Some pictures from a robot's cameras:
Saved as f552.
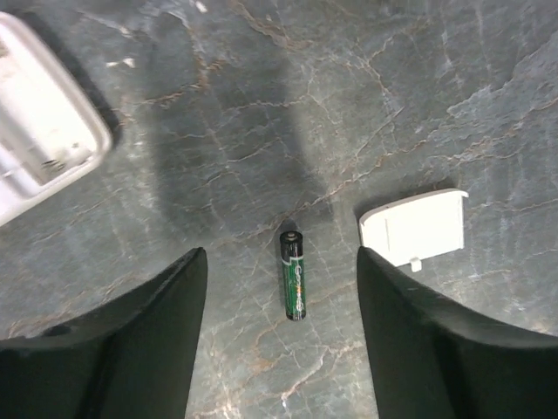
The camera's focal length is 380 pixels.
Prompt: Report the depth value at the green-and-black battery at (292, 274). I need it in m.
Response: 0.169 m.

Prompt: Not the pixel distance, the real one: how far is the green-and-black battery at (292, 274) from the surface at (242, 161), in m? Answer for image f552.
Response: 0.055 m.

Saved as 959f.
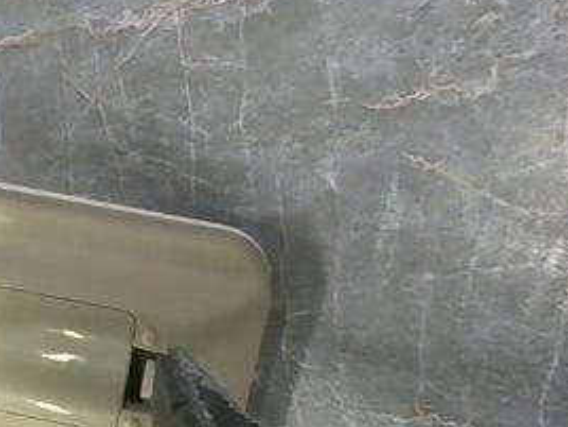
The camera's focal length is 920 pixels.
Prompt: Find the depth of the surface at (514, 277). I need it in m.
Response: 0.148 m.

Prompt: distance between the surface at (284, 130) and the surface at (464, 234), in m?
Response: 0.038 m.

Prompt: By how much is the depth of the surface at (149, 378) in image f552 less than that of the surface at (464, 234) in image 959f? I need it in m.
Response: 0.067 m.

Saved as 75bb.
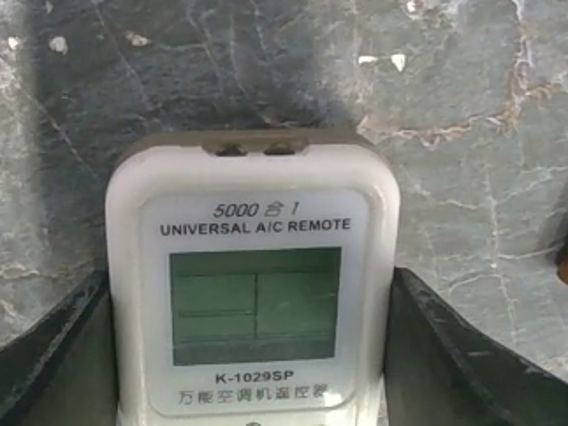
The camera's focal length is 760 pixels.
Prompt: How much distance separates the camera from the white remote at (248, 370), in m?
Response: 0.135 m.

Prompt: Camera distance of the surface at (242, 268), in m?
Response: 0.127 m.

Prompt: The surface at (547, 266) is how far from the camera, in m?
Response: 0.165 m.

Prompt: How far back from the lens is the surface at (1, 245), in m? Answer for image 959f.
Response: 0.149 m.

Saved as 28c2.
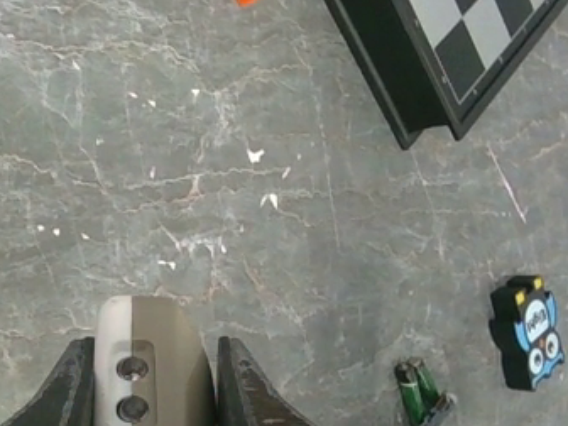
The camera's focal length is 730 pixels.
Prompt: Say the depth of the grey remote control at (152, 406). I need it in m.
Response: 0.114 m.

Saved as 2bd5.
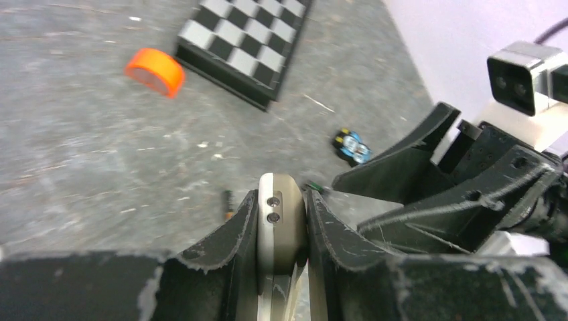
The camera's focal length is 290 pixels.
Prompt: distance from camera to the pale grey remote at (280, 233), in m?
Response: 0.112 m.

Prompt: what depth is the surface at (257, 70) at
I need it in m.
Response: 0.428 m.

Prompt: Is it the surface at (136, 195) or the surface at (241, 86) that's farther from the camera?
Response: The surface at (241, 86).

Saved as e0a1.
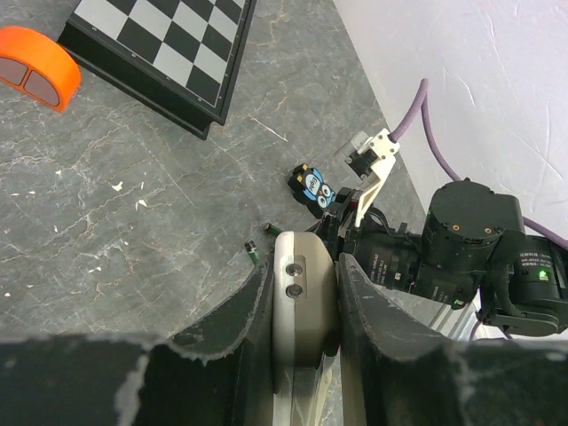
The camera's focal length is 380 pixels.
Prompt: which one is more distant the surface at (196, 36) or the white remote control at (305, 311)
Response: The surface at (196, 36).

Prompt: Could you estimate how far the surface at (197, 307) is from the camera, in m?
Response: 0.367 m.

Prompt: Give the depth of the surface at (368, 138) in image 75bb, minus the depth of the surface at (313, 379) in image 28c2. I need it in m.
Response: -0.249 m.

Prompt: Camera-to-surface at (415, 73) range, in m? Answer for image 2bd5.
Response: 0.727 m.

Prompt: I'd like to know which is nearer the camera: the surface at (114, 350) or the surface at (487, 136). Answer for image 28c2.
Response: The surface at (114, 350).

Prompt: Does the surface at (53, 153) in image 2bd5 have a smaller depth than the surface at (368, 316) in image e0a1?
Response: No.

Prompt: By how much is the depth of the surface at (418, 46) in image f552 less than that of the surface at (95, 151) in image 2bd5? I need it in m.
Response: 0.180 m.

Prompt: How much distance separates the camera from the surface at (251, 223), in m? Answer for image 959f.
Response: 0.177 m.

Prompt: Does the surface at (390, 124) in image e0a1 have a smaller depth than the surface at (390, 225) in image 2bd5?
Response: No.

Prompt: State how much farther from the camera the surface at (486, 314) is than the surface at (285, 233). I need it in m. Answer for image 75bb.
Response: 0.043 m.

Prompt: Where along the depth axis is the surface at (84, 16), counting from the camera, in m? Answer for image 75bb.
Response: 0.128 m.

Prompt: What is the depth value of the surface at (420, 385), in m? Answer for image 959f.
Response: 0.157 m.

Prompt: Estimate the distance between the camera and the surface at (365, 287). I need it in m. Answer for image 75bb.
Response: 0.132 m.

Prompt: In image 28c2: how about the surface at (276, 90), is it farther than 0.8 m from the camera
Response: No.

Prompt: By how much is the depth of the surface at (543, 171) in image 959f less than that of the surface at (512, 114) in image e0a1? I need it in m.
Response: 0.532 m.

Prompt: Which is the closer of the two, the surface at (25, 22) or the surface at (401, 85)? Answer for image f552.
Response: The surface at (25, 22).

